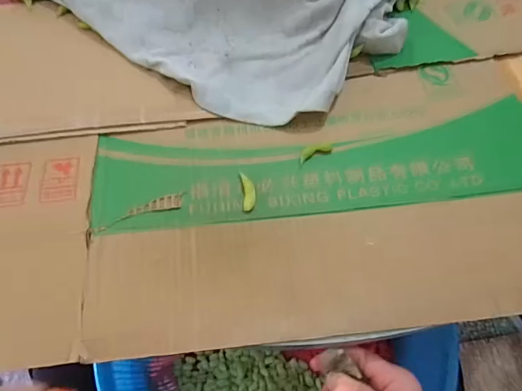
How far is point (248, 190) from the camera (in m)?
0.41
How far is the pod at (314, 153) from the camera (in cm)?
44.2
